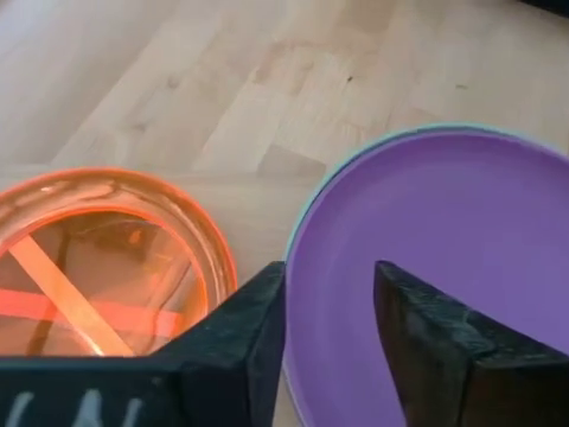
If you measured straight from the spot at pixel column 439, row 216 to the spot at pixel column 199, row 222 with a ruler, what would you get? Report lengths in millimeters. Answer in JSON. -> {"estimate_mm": 133}
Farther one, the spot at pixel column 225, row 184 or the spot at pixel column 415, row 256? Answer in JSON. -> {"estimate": "spot at pixel column 225, row 184"}
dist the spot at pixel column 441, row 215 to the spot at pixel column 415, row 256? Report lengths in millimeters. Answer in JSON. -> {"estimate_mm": 29}
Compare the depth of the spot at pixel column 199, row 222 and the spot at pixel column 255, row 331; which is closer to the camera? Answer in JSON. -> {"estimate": "spot at pixel column 255, row 331"}
